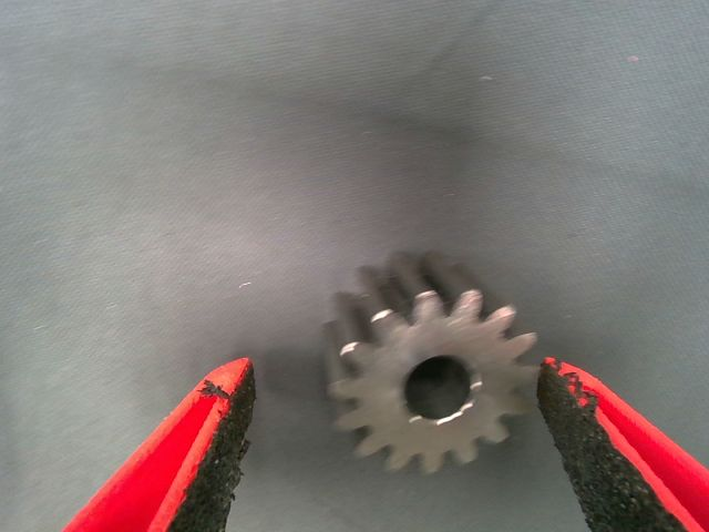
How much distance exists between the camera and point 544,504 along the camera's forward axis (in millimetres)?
139

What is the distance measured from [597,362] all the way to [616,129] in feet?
0.214

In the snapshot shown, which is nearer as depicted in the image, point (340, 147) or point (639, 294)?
point (340, 147)

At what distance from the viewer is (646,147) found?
101mm

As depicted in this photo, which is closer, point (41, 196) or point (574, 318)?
point (41, 196)

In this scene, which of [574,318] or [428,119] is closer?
[428,119]

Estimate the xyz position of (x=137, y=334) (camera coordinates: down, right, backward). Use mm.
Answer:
(17, -52, -98)

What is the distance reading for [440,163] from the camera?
9.5 cm

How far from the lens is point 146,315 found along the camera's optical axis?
9.7 centimetres

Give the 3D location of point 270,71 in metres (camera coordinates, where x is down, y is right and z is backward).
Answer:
(-0.037, -0.018, -0.084)

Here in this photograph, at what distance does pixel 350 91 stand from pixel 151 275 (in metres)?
0.059

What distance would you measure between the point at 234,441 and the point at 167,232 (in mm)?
45

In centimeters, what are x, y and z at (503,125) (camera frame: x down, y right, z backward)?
(-3.0, 3.2, -9.4)

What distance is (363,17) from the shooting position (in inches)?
3.26

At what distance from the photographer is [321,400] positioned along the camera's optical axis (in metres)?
0.110

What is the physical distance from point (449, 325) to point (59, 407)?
0.094 m

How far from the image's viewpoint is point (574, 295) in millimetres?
112

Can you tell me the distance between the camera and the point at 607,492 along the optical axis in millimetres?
68

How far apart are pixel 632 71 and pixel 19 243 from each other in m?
0.138

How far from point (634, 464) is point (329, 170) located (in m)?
0.075

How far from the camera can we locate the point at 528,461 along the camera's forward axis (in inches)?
5.18
